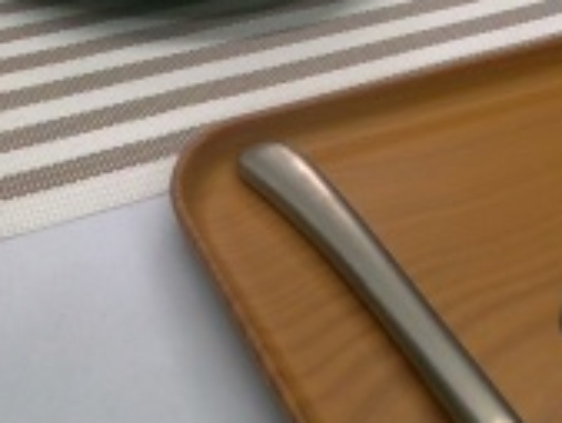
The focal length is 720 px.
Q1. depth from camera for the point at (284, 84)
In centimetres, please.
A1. approx. 25.0 cm

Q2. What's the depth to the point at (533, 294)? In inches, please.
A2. approx. 7.2 in

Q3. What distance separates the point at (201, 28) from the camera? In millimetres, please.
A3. approx. 277 mm

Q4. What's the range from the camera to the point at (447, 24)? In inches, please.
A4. approx. 11.4 in

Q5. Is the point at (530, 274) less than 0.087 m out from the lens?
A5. no

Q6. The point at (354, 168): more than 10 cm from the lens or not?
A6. yes

